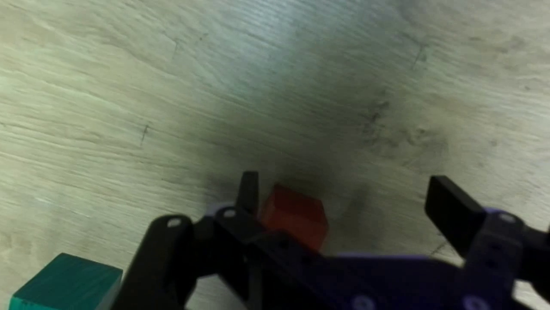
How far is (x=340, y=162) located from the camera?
0.23 metres

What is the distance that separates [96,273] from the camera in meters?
0.24

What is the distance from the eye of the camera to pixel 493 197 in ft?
0.79

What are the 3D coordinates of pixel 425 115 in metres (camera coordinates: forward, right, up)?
(0.224, 0.106, 0.029)

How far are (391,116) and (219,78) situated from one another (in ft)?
0.41

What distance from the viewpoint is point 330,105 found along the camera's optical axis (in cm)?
22.2

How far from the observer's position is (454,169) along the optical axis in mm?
235

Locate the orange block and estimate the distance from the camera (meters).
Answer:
[297,211], 0.204 meters

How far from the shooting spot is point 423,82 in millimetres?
218

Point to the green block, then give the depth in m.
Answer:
[65, 280], 0.226 m

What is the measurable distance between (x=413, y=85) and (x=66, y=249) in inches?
11.37

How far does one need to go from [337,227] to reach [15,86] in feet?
0.82

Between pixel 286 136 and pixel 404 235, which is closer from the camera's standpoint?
pixel 286 136

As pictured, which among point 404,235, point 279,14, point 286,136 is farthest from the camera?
point 404,235

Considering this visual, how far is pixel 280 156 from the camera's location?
0.759 feet

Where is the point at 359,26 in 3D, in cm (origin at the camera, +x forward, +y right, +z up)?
(20.8, 5.4, 8.6)

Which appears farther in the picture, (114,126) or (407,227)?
(407,227)

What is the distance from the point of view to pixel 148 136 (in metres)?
0.23

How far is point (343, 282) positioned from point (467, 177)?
0.676 feet
